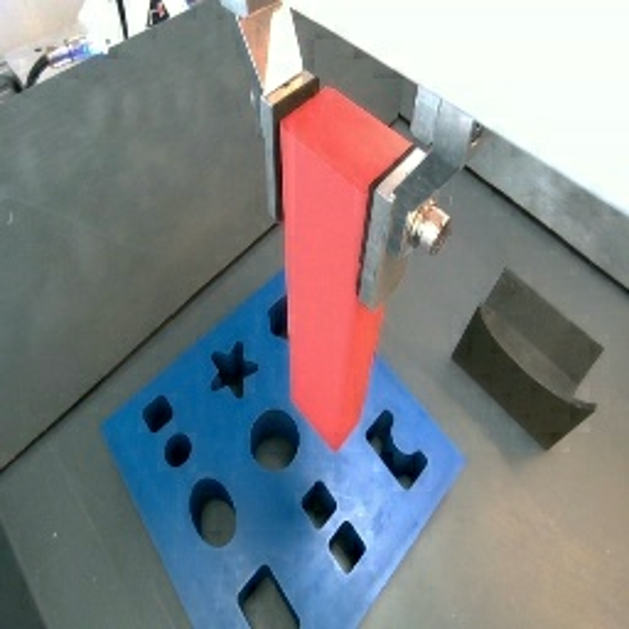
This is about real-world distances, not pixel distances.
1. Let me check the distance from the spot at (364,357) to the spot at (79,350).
32.3 cm
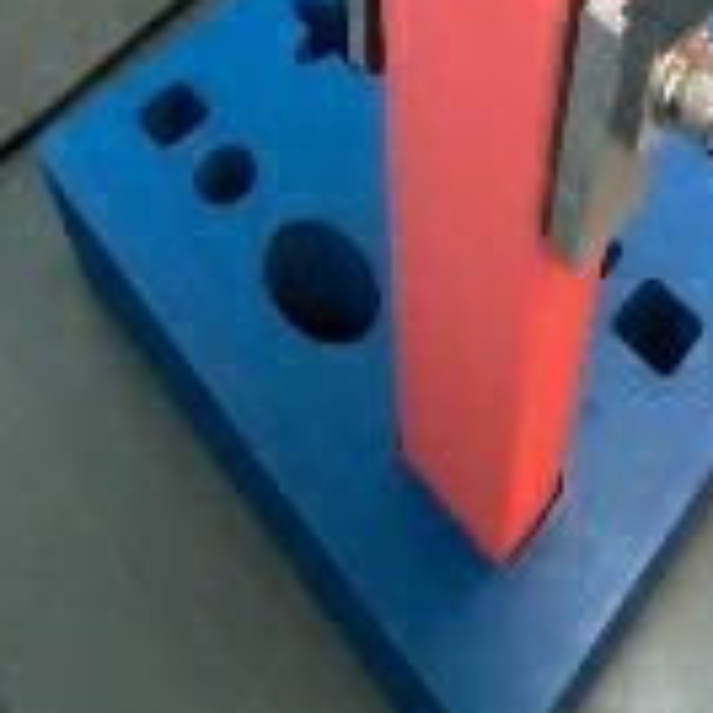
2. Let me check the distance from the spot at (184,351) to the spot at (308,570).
6.5 cm
